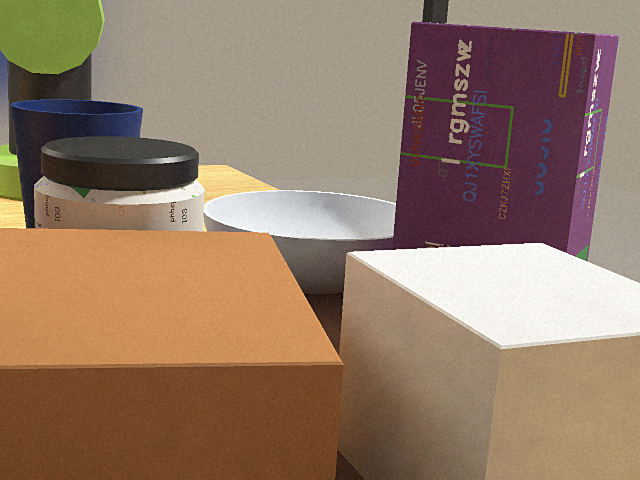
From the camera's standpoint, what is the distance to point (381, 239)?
21.04 inches

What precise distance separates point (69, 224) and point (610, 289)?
0.785 ft

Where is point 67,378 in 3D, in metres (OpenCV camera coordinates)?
(-0.071, 0.039, 0.257)

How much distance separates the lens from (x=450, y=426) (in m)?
0.29

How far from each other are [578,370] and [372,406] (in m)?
0.09

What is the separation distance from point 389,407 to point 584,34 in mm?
218

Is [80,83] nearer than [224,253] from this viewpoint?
No

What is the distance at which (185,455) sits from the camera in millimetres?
269

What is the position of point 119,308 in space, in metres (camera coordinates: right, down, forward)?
(-0.067, 0.023, 0.306)

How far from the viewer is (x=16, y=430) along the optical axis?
258mm

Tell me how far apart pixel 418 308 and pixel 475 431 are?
4.8 cm

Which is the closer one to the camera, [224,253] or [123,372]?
[123,372]

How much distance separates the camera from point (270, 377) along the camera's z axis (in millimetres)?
268

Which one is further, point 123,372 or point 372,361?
point 372,361

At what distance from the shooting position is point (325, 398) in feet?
0.90

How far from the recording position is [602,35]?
44.8 cm

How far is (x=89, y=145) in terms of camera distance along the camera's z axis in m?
0.45
